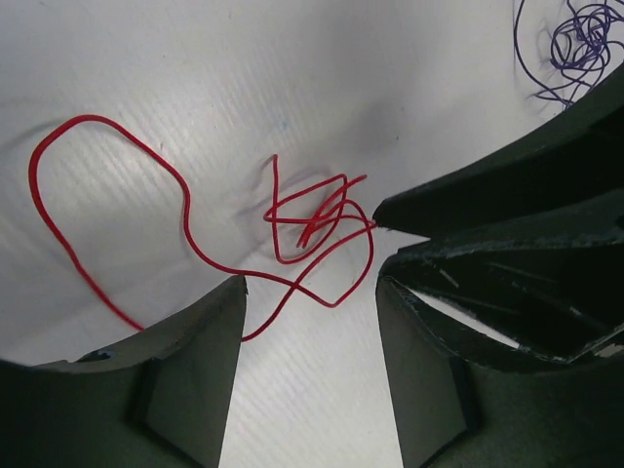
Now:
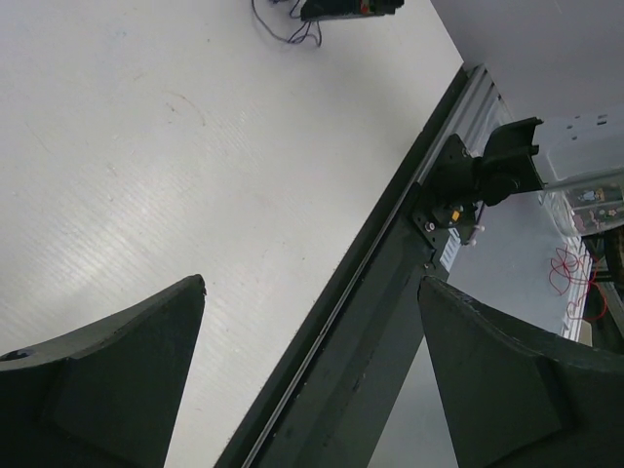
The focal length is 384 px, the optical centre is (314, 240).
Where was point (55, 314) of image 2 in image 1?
out of view
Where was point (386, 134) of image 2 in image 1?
hidden
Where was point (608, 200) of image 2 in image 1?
out of view
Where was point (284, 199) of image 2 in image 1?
hidden
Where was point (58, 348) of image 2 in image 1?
on the gripper
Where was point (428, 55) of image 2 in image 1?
hidden
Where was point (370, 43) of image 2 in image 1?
hidden
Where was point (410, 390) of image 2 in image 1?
out of view
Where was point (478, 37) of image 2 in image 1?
out of view
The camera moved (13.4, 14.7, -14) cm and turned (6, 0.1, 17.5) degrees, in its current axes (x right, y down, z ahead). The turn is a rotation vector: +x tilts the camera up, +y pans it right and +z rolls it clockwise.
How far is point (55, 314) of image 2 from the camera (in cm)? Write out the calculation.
In image 1: out of view, so can't triangulate
Depth ≈ 26.7 cm
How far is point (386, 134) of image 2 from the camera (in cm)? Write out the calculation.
In image 1: hidden, so can't triangulate
Depth ≈ 51.7 cm
